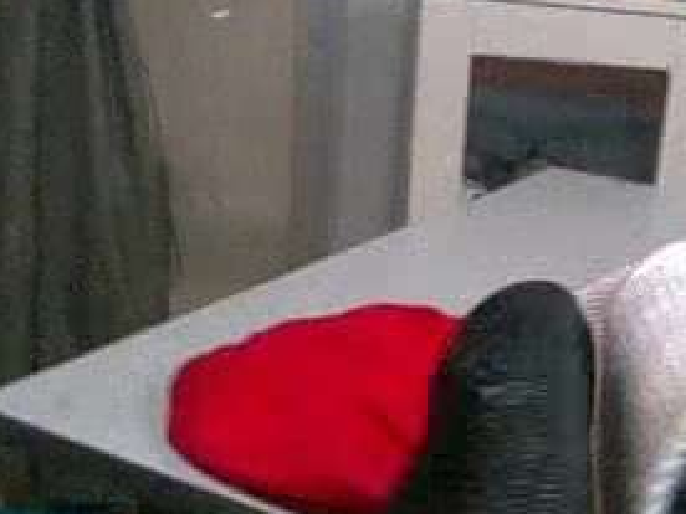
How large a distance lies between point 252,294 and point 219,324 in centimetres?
6.3

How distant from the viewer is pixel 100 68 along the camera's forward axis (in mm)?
1344

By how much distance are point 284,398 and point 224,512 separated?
66 millimetres

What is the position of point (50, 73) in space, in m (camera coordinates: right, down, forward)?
(-0.367, -0.236, 1.359)

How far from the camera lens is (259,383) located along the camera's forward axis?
0.481 m

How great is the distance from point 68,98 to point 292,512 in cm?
104.7

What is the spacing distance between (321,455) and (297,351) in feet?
0.271

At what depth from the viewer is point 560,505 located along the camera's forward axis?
0.059 m

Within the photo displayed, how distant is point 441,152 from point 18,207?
1.885 feet

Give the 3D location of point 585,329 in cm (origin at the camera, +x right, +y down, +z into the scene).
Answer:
(2.0, 0.6, 8.2)

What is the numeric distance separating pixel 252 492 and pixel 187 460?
37mm

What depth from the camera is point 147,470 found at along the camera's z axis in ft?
1.458

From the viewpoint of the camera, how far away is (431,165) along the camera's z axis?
3.859ft

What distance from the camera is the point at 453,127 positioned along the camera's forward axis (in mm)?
1163

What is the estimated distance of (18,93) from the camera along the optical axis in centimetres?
134.6

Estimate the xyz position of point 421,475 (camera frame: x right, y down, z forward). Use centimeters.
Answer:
(0.5, 1.5, 6.7)

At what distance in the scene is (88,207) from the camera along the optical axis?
1.399 m

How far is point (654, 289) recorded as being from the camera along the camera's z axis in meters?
0.089
